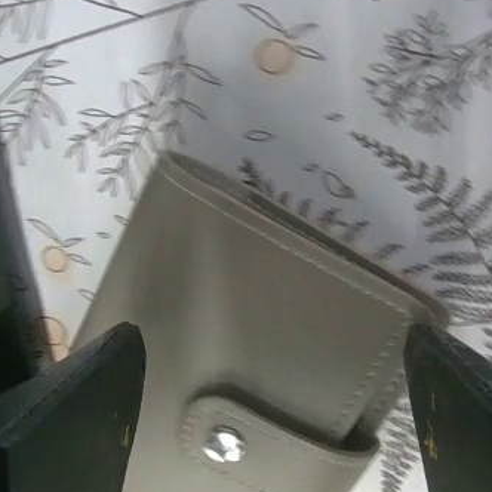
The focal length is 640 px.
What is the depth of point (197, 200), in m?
0.15
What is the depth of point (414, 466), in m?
0.17
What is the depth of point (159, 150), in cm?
16.6
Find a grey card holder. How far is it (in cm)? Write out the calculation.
Pixel: (273, 316)
Edges: (86, 319), (365, 466)
Size in pixels = √((365 - 86)² + (466 - 319)²) = 315 px
True size ≈ 7.8 cm
Distance = focal length × true size / size in pixels = 640 × 7.8 / 315 = 15.8 cm
